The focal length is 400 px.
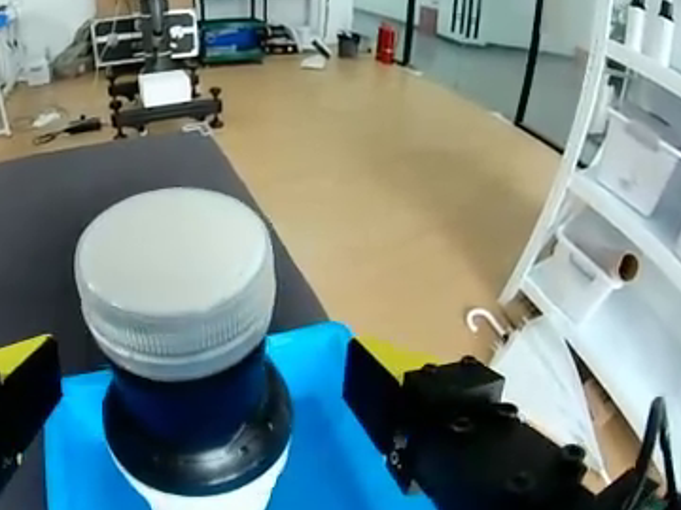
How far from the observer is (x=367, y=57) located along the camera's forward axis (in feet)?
12.843

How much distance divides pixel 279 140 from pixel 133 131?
885 mm

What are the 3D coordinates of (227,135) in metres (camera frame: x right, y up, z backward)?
(-0.643, 0.704, -2.199)

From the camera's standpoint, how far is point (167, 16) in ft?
6.073

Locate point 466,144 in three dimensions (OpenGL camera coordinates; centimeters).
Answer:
(87.8, 69.5, -253.8)

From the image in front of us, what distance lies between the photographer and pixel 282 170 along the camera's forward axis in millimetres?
1967

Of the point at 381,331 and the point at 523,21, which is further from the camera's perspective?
the point at 523,21

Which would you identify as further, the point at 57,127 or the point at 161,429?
the point at 57,127

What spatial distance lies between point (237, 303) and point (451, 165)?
2.372 metres

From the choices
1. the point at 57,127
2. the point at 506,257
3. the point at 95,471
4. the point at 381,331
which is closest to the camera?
the point at 95,471

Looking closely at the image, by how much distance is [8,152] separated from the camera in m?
1.727

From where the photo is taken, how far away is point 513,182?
223.8 centimetres

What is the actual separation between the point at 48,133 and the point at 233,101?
1.316 meters

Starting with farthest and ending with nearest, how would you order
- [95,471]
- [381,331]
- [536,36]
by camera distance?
[536,36] → [381,331] → [95,471]

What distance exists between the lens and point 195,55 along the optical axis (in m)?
3.025

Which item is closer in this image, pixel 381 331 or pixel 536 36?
pixel 381 331

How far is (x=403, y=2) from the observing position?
360.6 cm

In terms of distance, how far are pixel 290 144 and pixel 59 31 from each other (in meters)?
2.740

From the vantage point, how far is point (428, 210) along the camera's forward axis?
1890 mm

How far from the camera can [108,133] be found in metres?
2.027

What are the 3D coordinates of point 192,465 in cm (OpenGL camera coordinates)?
(-3.7, -6.1, -9.7)

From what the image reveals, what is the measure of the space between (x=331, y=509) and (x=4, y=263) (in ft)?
1.191

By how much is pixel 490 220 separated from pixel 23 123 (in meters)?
2.987
